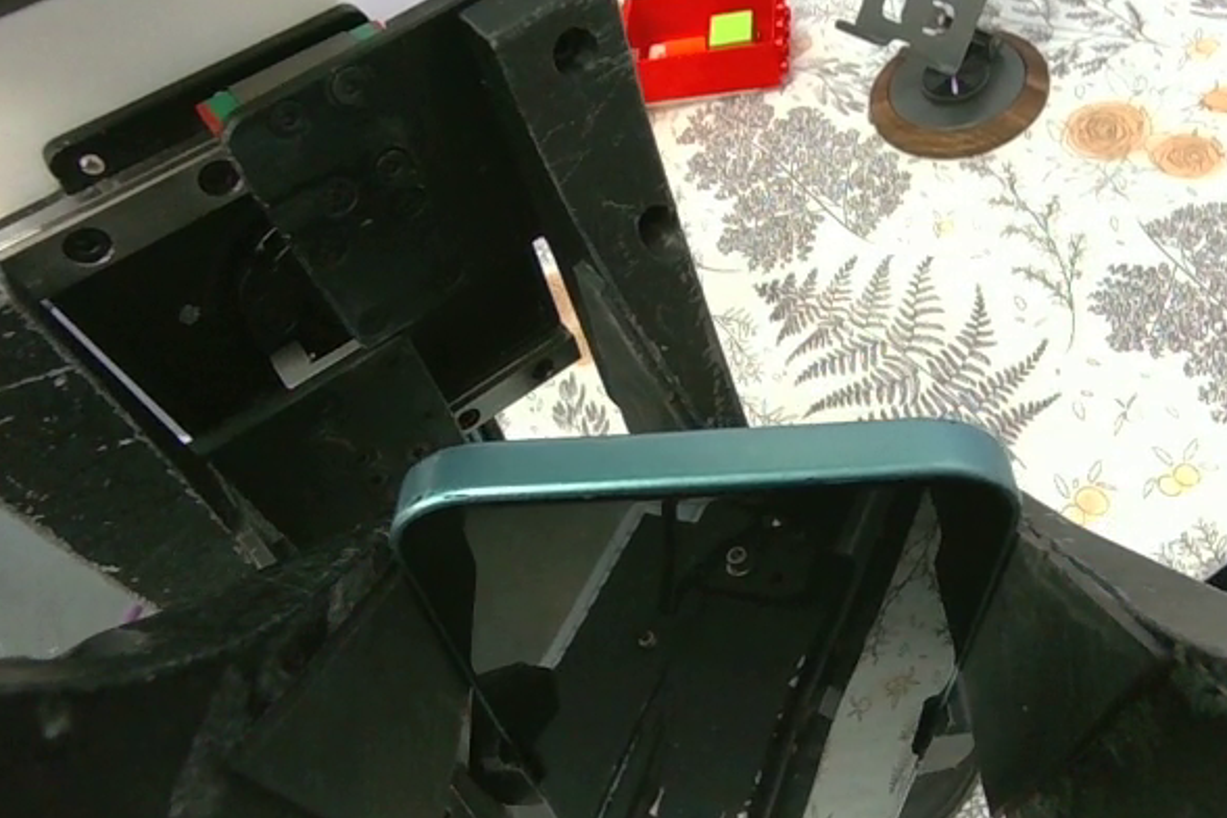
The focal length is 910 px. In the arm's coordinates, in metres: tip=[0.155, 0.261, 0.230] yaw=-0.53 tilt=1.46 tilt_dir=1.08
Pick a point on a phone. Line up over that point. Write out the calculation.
Phone: pixel (708, 593)
Going straight down, the gripper lands at: (917, 738)
Offset right in the picture ≈ 0.008 m (measured in the arm's xy plane; from this camera angle, the point appears left of the landing spot)
Offset up in the picture ≈ -0.029 m (measured in the arm's xy plane; from this camera angle, the point appears above the landing spot)
Picture right, in the arm's axes = (cos(yaw), sin(yaw)) = (cos(-0.53), sin(-0.53)) = (0.863, -0.506)
Picture up, in the arm's axes = (-sin(yaw), cos(yaw)) = (0.506, 0.863)
Move = offset right × picture right + offset up × picture up = 0.008 × (0.863, -0.506) + (-0.029) × (0.506, 0.863) = (-0.008, -0.029) m
Target = tip + move = (0.155, 0.261) + (-0.008, -0.029) = (0.147, 0.232) m
Length of the move = √((-0.008)² + (-0.029)²) = 0.030 m
Lined up already (within 0.02 m)? 0.030 ≥ 0.02, so no
